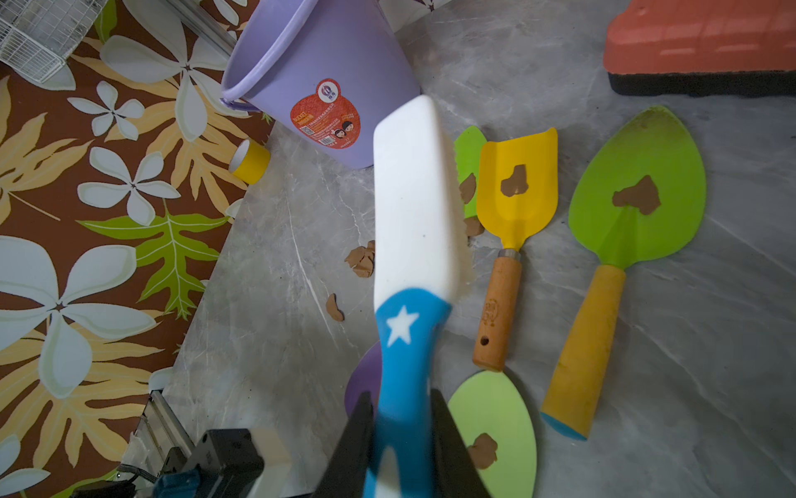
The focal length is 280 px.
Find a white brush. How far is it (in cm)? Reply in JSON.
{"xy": [424, 272], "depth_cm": 9.5}
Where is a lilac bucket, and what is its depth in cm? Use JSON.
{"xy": [319, 68], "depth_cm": 27.6}
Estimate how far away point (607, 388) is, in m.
0.17
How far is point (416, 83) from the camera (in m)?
0.38
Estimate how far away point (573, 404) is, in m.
0.15
